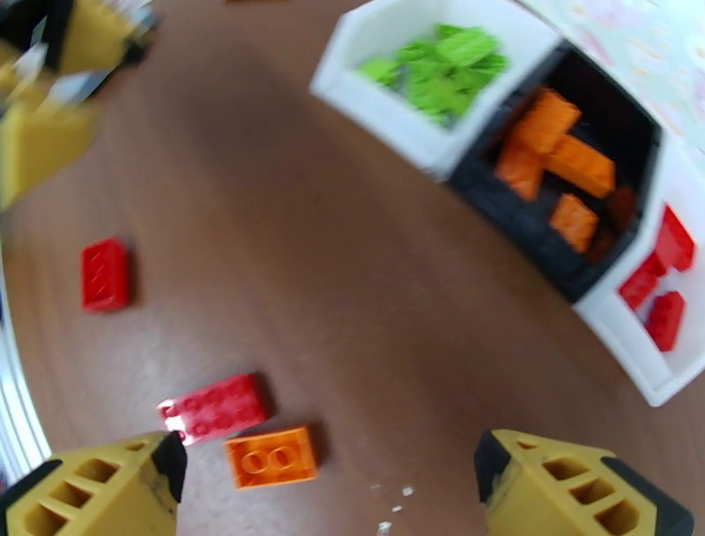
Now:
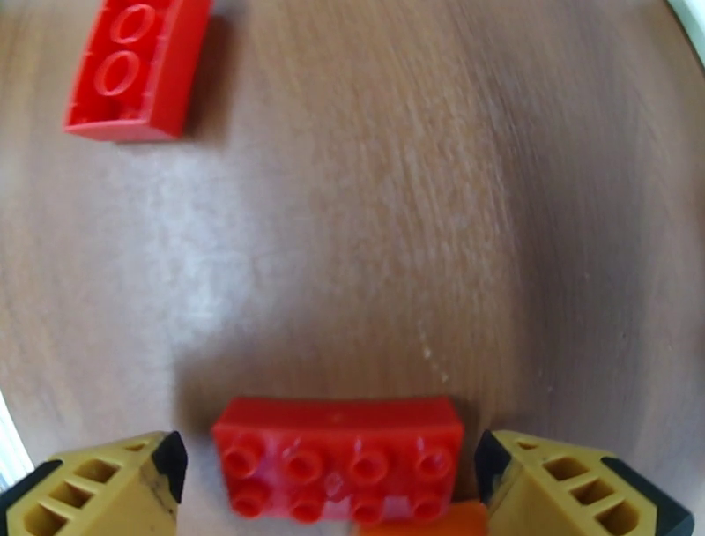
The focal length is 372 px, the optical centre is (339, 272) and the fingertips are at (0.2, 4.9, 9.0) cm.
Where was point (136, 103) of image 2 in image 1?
[107, 294]
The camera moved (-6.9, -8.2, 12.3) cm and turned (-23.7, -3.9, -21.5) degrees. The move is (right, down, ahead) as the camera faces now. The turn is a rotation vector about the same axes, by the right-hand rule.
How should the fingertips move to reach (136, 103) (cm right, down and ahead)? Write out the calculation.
Match in image 1: (107, 294)
Lens distortion: too large to triangulate
Depth ≈ 7.6 cm
Right of the camera ≈ -5.2 cm
Down from the camera ≈ -4.3 cm
From the fingertips = (right, down, depth) − fingertips = (-5.2, -4.3, 7.6) − (0.2, 4.9, 9.0) = (-5.4, -9.2, -1.4) cm
Is that point where the fingertips would close? no
